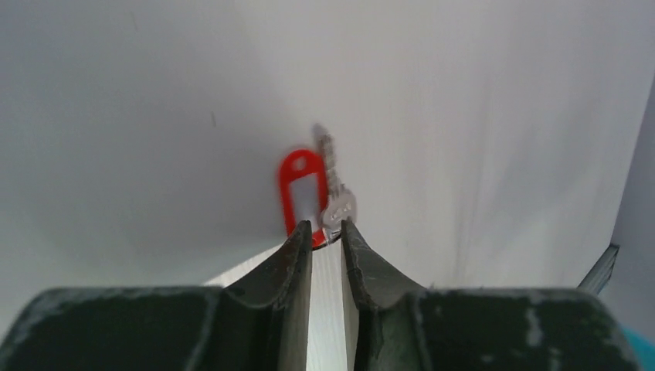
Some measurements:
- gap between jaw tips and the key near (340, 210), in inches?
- 0.7 in
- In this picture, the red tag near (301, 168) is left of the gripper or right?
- left
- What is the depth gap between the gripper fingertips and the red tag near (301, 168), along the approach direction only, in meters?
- 0.017 m
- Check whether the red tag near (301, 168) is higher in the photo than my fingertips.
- yes
